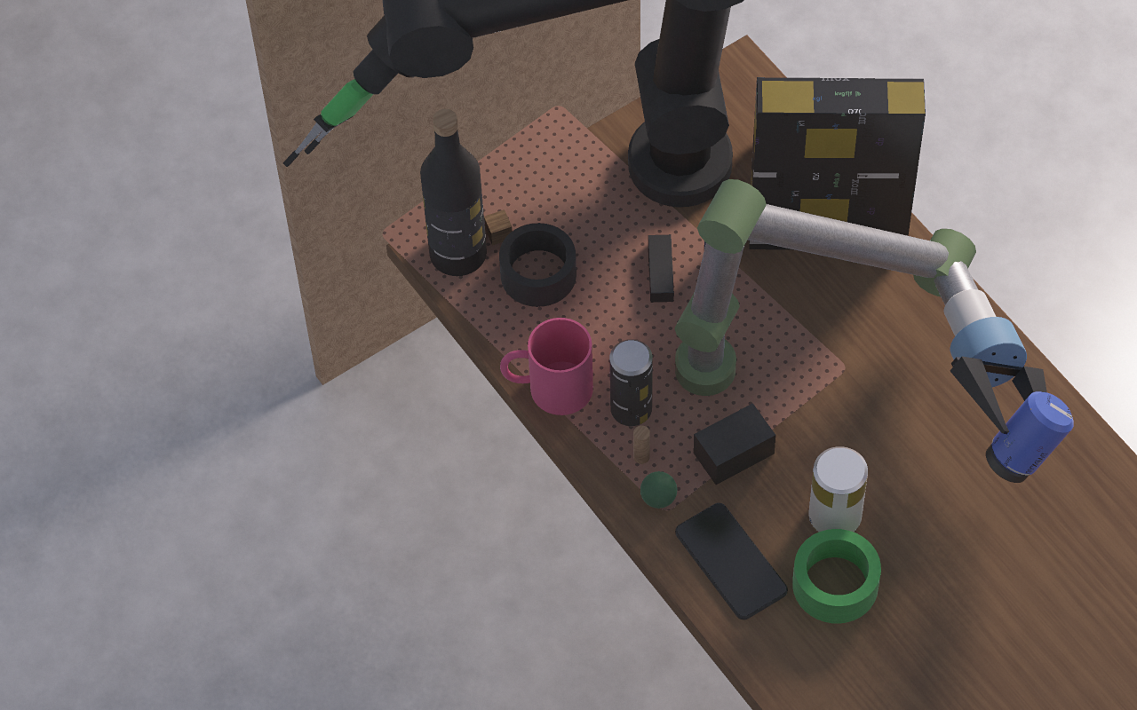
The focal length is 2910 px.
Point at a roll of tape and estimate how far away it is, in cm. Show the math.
Location: (839, 548)
Endpoints: (831, 622), (841, 529)
Size in the image = √((841 - 831)² + (622 - 529)²) = 94 px
Physical size ≈ 11.6 cm
Depth = focal length · physical size / size in the image = 2910 · 11.6 / 94 = 359.1 cm
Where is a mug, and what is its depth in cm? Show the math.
Location: (557, 366)
Endpoints: (529, 336), (590, 397)
Size in the image = √((590 - 529)² + (397 - 336)²) = 86 px
Physical size ≈ 11.1 cm
Depth = focal length · physical size / size in the image = 2910 · 11.1 / 86 = 375.6 cm
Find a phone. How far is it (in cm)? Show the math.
Location: (731, 561)
Endpoints: (696, 514), (766, 607)
Size in the image = √((766 - 696)² + (607 - 514)²) = 116 px
Physical size ≈ 15.1 cm
Depth = focal length · physical size / size in the image = 2910 · 15.1 / 116 = 378.8 cm
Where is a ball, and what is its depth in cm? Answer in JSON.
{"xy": [658, 489], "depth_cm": 360.6}
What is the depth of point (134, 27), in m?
4.96
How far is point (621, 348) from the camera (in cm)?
360.8
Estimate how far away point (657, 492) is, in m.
3.61
